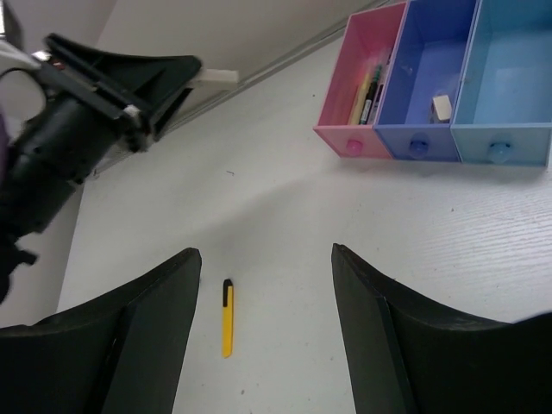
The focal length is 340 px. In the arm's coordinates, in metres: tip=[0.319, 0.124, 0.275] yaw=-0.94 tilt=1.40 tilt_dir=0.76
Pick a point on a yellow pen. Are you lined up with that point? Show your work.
Yellow pen: pixel (227, 286)
Where the gripper would land if lowered straight down: (419, 326)
Offset right in the image ≈ -0.243 m
Offset up in the image ≈ 0.074 m
Image right, in the arm's axes = (cos(yaw), sin(yaw)) = (cos(-0.94), sin(-0.94)) = (0.590, -0.808)
Image up, in the arm's axes = (-sin(yaw), cos(yaw)) = (0.808, 0.590)
Move = offset right × image right + offset up × image up = -0.243 × (0.590, -0.808) + 0.074 × (0.808, 0.590) = (-0.084, 0.240) m
New position = tip + move = (0.319, 0.124) + (-0.084, 0.240) = (0.235, 0.364) m
Distance to move = √((-0.084)² + 0.240²) = 0.254 m
Lined up (within 0.02 m)? 0.254 ≥ 0.02, so no
